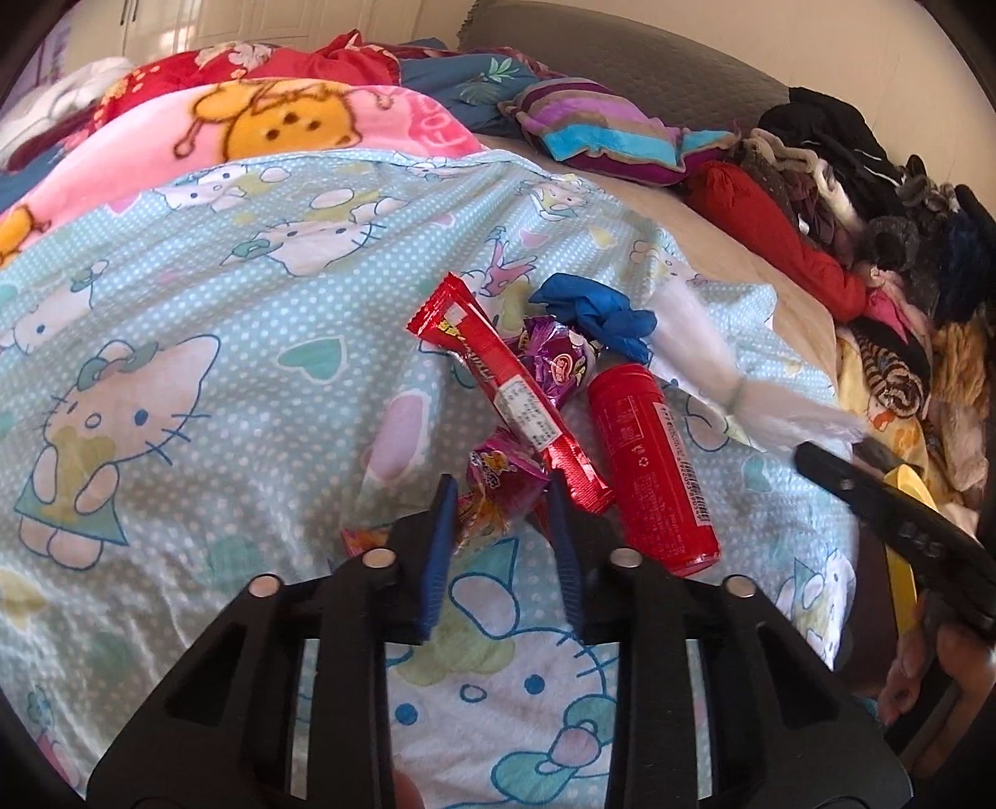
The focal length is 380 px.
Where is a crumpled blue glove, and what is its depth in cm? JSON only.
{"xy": [597, 315], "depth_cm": 18.6}
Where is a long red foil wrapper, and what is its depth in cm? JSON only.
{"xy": [510, 392], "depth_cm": 13.7}
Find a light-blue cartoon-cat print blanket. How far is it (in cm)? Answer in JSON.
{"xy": [187, 324], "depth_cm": 14.0}
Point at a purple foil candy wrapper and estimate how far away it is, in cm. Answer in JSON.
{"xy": [556, 368], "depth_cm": 16.3}
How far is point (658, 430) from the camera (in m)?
0.14
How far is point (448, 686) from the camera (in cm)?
8.8
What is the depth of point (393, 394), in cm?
14.4
